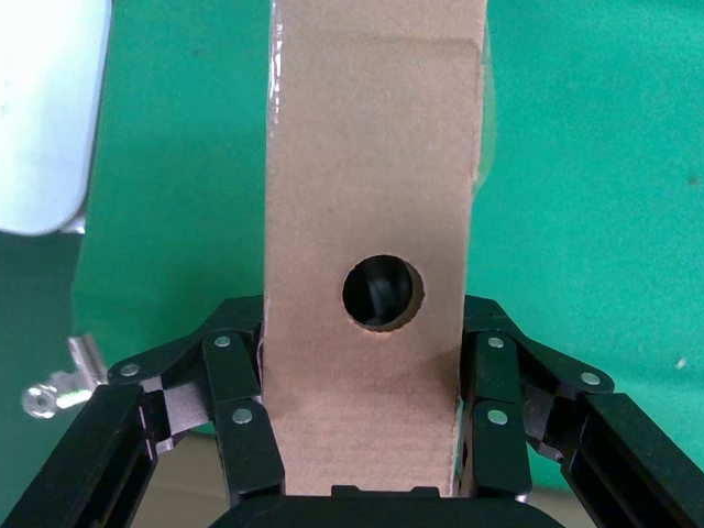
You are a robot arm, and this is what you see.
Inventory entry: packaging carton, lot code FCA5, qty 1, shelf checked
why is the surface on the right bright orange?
it's green, not orange
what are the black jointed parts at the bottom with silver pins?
gripper fingers
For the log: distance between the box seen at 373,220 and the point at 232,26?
25.6 cm
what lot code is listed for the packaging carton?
The packaging carton's lot code is FCA5.
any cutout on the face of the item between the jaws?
yes, a round hole
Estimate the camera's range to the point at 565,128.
31.2 cm
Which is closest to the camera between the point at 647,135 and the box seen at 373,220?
the box seen at 373,220
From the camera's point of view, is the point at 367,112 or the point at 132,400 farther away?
the point at 367,112
